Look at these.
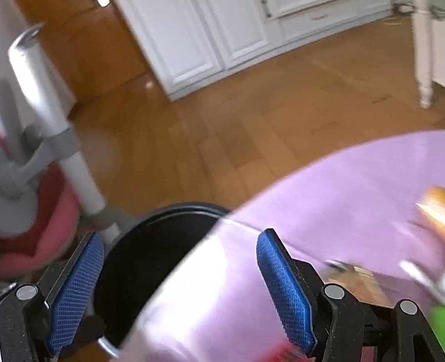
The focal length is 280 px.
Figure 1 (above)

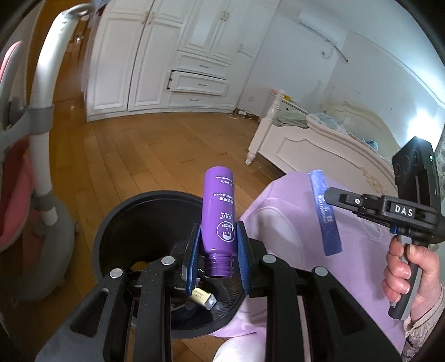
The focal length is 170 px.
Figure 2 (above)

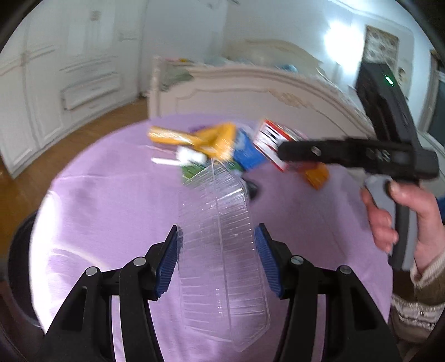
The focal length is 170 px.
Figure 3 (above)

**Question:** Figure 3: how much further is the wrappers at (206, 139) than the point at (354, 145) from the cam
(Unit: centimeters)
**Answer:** 17.1 cm

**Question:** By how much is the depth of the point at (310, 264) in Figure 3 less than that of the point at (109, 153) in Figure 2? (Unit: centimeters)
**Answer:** 94.5 cm

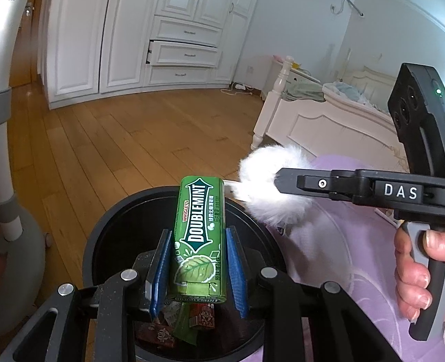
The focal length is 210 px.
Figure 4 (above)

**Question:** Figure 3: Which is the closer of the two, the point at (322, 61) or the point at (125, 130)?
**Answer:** The point at (125, 130)

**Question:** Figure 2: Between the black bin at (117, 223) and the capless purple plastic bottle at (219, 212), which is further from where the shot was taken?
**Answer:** The black bin

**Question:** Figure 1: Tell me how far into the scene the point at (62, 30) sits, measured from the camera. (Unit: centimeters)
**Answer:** 229.8 cm

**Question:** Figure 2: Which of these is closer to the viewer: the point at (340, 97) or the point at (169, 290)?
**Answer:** The point at (169, 290)

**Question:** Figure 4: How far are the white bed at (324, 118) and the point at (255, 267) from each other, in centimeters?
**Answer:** 126.7 cm

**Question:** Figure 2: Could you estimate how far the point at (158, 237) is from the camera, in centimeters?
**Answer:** 40.4 cm

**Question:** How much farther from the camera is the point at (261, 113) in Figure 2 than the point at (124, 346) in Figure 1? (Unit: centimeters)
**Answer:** 255.4 cm

